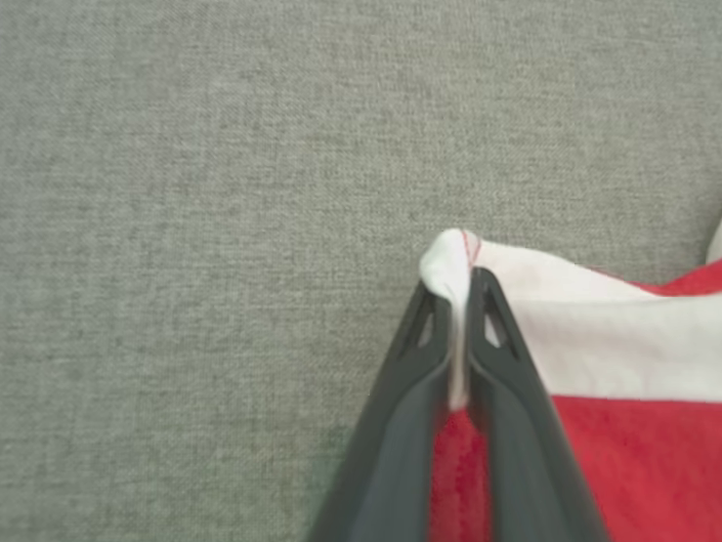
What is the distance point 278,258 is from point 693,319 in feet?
0.312

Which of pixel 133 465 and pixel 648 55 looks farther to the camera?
pixel 648 55

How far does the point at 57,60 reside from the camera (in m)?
0.137

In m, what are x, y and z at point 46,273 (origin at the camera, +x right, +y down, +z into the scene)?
(-0.068, 0.000, 0.119)

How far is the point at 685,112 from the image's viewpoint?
5.38 inches

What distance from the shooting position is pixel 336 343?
114 mm

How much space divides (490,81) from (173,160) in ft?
0.284

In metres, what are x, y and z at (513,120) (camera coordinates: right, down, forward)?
(0.043, -0.042, 0.133)

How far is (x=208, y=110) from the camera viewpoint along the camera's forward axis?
0.433 ft

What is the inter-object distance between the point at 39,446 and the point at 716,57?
0.212 m

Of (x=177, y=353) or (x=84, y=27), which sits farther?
(x=84, y=27)

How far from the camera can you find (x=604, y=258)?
0.121m

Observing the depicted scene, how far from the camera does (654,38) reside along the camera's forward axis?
0.146 meters

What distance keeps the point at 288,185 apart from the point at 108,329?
50mm

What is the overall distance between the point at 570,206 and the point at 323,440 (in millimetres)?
84

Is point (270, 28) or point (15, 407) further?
point (270, 28)

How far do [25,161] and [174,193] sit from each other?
0.117ft

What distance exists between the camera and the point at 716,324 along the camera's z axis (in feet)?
0.323

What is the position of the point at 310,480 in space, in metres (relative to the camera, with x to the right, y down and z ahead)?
(-0.010, 0.043, 0.106)

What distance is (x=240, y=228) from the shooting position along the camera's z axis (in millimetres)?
122

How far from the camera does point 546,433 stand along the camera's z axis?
0.063 m
